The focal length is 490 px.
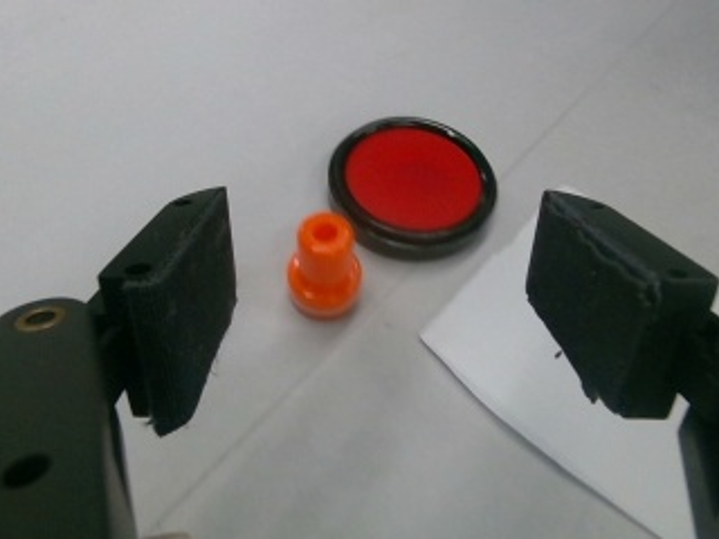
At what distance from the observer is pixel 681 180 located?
0.228 m

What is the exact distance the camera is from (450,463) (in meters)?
0.152

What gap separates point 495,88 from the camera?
251 mm

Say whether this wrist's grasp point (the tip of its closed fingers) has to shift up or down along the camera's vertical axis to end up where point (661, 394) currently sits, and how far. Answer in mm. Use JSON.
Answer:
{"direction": "down", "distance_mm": 26}

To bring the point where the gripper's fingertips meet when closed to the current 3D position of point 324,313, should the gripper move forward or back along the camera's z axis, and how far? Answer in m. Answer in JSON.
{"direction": "forward", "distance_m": 0.059}

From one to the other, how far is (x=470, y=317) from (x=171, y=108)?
0.162m

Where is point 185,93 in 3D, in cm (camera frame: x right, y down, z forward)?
(-8.2, -8.3, 22.8)

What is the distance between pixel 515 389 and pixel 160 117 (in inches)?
7.39

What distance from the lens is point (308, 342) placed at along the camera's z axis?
0.552ft

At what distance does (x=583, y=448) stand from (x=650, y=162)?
147 millimetres

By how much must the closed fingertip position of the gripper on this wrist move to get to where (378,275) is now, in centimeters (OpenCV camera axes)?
(0.4, 0.7, 7.8)

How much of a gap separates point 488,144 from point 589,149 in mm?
49

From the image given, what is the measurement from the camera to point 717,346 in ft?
0.244

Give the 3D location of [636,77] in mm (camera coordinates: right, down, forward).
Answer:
(151, -105, 267)

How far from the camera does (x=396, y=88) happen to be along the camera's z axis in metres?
0.244

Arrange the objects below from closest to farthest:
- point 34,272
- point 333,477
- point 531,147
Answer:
point 333,477 < point 34,272 < point 531,147

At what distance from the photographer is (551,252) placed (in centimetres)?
10.5

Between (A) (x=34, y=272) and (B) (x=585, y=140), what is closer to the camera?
(A) (x=34, y=272)

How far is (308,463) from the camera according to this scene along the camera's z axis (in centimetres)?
14.7

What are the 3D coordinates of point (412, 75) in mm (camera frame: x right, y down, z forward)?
(27, -100, 251)

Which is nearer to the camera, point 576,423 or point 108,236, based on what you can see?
point 576,423

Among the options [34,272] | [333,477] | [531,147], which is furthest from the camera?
[531,147]

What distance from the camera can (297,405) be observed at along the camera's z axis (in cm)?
15.6

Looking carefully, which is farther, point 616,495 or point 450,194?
point 450,194

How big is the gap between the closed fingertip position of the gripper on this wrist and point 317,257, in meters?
0.044

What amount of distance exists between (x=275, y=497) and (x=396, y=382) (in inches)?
2.04

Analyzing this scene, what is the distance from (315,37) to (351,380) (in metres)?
0.190
